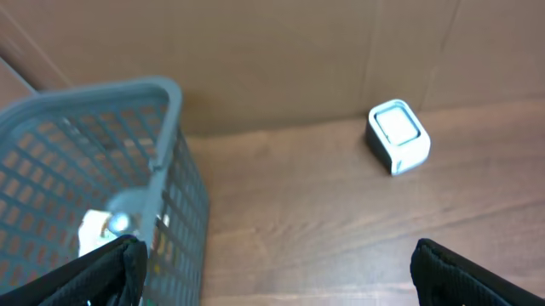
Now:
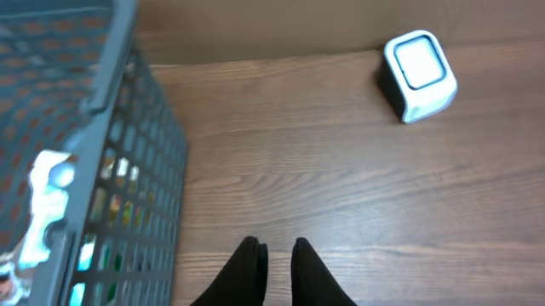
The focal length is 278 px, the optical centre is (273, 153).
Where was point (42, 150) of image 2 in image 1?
[88, 210]
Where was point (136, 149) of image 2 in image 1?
[177, 199]
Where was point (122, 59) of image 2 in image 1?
[174, 131]
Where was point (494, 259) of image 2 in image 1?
hidden
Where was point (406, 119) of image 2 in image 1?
[393, 171]
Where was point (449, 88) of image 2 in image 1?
[425, 144]
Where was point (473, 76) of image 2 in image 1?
[446, 133]
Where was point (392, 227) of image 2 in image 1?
[392, 266]
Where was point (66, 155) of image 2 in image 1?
[108, 212]
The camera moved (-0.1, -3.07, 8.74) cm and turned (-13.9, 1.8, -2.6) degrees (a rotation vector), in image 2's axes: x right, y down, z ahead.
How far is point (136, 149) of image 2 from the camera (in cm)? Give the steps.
Same point in image 1: (177, 199)
Lens distortion: small
Corrected for the turn = (177, 199) rotated by (13.9, -1.8, 2.6) degrees = (167, 127)
Shift in x = 167 − 136 = 31 px
Pixels from centre = 167 − 273 = -106 px
Depth = (focal length × move right − pixels from centre × move ahead) / shift = (278 × (-0.1) − (-106) × 8.74) / 31 = (-27.8 − (-926.44)) / 31 = 898.64 / 31 = 29.0 cm
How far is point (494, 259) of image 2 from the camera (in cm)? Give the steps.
Same point in image 1: hidden, so can't triangulate
Estimated depth ≈ 39.0 cm
